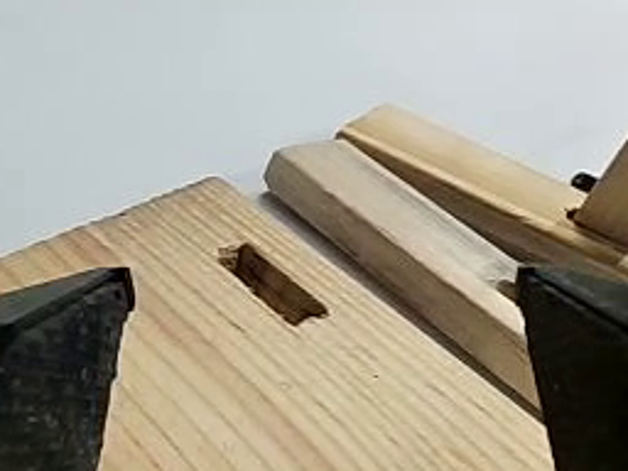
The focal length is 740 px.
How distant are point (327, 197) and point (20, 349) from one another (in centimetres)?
19.7

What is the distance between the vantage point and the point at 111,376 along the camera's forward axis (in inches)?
3.77

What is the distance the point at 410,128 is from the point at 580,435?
235 millimetres

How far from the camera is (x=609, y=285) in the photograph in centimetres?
8.8

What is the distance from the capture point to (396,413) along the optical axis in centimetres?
18.9

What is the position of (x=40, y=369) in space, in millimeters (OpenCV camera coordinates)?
(-28, 13, 74)

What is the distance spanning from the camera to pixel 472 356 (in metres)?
0.234

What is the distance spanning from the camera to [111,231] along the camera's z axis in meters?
0.218

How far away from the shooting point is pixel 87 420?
87 mm

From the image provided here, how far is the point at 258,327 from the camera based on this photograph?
20.2 centimetres

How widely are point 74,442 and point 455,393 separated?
0.440 feet

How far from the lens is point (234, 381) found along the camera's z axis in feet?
0.607

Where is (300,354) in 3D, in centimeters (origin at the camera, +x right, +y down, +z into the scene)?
(-0.4, 3.2, 19.7)

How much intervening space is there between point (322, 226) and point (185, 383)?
0.100 meters

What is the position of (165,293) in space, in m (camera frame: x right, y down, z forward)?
(-0.041, 0.016, 0.204)

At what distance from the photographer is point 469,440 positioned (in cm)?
18.8
